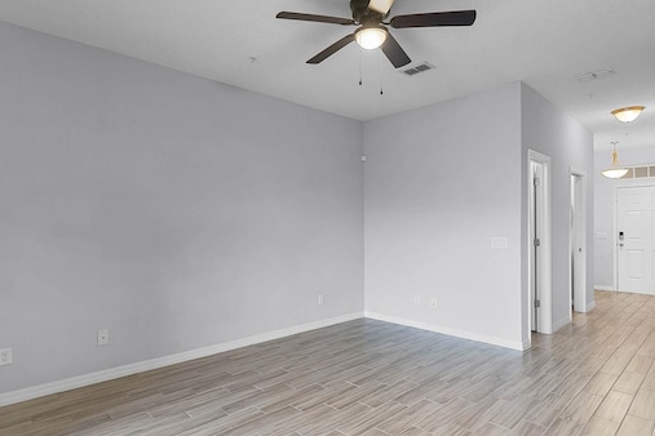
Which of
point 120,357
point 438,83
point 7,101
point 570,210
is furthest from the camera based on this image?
point 570,210

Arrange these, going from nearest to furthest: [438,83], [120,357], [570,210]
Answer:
[120,357] < [438,83] < [570,210]

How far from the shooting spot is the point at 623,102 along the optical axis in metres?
5.19

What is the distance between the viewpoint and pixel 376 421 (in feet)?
9.17

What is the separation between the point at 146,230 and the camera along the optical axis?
3658mm

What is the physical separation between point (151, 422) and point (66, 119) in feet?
8.18

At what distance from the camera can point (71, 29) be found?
3.07 meters

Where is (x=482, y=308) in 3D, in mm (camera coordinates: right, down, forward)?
(1781, 1056, 4727)

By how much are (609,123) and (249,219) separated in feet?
18.2

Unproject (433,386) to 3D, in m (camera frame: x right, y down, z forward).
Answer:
(0.89, 1.43, 3.42)

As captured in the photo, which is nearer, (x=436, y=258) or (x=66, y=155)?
(x=66, y=155)

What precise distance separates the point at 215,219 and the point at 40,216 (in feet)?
5.22

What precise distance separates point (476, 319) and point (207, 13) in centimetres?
420

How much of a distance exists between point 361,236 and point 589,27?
11.8 feet

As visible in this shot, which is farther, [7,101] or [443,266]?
[443,266]

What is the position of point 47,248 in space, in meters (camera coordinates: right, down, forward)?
(-2.25, 0.24, 3.07)

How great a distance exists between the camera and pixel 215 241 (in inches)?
166

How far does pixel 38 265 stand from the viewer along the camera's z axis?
9.93 feet

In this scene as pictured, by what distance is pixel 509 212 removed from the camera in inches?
178

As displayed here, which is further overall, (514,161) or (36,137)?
(514,161)

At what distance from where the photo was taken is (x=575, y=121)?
20.0ft

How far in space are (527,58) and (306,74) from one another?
82.6 inches

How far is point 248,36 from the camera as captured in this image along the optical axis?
3307 mm
